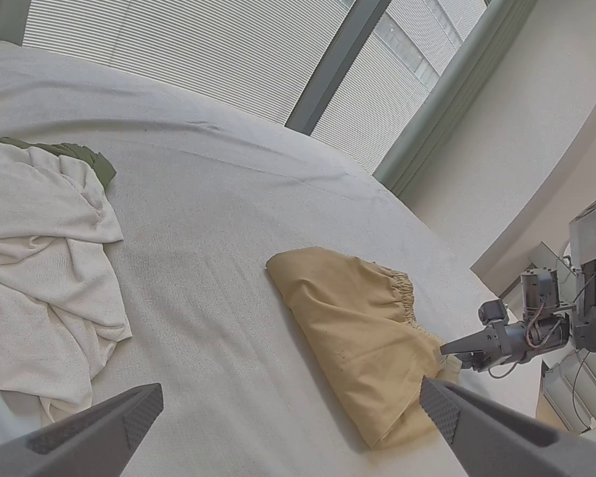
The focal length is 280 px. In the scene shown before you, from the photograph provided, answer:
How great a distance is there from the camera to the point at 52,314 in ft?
0.471

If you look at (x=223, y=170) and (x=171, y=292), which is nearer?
(x=171, y=292)

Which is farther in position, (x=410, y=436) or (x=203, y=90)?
(x=203, y=90)

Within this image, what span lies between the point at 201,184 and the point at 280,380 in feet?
1.085

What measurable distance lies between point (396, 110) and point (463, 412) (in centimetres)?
190.3

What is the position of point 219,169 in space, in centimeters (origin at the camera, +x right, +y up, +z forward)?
(-15.2, 13.5, 51.3)

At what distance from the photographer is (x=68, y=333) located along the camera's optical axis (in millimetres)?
147

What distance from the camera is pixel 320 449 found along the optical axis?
200 mm

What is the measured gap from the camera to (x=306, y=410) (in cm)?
22.7

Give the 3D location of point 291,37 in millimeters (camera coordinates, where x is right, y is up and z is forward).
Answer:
(-22, 973, 1163)

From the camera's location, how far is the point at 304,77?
52.92 inches

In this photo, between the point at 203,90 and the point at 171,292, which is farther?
the point at 203,90

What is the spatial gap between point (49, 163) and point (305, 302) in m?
0.326

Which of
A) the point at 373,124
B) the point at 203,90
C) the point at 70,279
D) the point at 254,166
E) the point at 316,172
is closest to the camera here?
the point at 70,279

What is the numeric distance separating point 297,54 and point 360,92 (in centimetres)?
42.0

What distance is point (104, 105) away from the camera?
479 millimetres

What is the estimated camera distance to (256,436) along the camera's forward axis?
18.6cm

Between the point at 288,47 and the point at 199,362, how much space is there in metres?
1.428

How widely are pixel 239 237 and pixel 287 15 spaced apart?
1247 millimetres

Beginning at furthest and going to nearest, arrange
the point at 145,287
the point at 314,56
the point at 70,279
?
the point at 314,56 → the point at 145,287 → the point at 70,279

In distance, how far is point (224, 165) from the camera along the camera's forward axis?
543mm

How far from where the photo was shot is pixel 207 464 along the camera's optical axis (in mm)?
150

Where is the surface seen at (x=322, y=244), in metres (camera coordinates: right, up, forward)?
(0.045, -0.010, 0.497)
